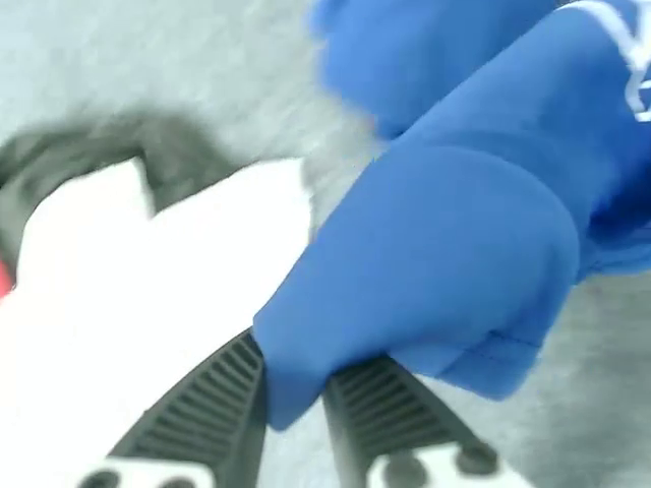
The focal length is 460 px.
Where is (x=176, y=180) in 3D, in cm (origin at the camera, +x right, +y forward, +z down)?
(-8.7, 27.3, -3.9)

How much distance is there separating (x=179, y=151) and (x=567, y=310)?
0.243 metres

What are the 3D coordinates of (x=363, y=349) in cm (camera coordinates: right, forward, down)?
(0.9, 10.8, 2.4)

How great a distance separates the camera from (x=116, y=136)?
0.292 meters

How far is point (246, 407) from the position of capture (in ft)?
0.306

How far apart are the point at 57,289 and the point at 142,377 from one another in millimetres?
66

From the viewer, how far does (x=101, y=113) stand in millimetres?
310

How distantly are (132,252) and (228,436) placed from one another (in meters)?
0.191

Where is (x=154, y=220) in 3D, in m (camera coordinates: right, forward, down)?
(-0.095, 0.258, -0.014)

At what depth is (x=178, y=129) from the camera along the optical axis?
0.964 ft

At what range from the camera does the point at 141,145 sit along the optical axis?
0.940 feet

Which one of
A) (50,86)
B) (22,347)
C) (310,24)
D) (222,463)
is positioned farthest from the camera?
(50,86)

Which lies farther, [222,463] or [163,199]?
[163,199]

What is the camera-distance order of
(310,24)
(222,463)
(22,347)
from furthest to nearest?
1. (310,24)
2. (22,347)
3. (222,463)

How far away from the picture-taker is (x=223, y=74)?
28.9 cm

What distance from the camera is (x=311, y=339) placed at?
108mm

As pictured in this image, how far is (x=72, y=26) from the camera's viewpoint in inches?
12.28

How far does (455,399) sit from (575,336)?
74mm

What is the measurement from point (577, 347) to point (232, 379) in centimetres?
22.0

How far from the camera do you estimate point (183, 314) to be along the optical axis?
0.853 ft

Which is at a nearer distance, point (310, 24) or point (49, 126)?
point (310, 24)

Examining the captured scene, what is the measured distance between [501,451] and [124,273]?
234 millimetres

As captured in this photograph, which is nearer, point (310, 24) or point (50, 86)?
point (310, 24)
